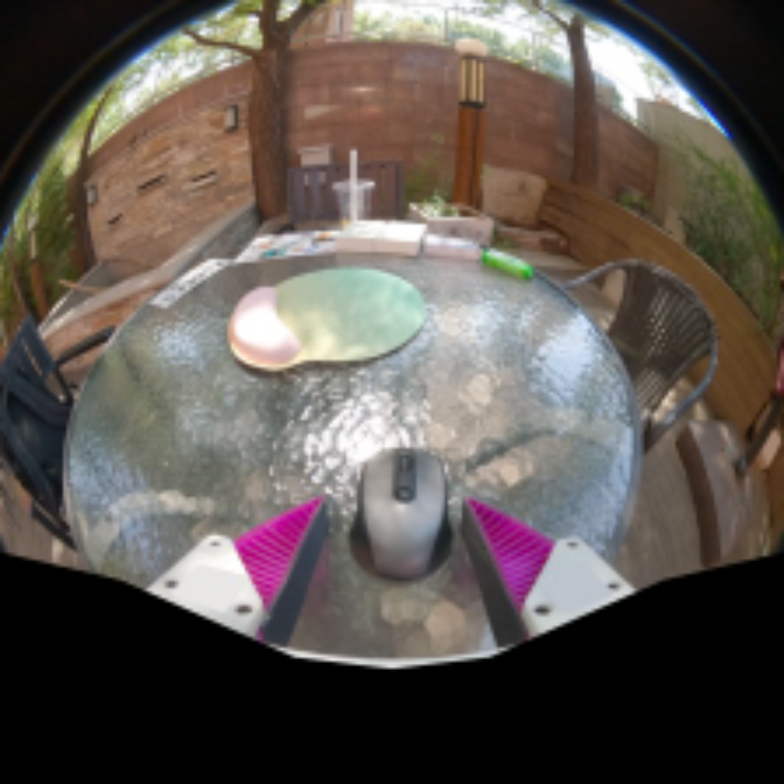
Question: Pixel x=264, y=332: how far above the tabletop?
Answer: about 0.8 inches

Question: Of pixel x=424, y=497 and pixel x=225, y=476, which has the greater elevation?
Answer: pixel x=424, y=497

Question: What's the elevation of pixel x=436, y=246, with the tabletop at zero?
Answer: about 0.6 inches

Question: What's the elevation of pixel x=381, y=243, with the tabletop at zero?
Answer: about 0.8 inches

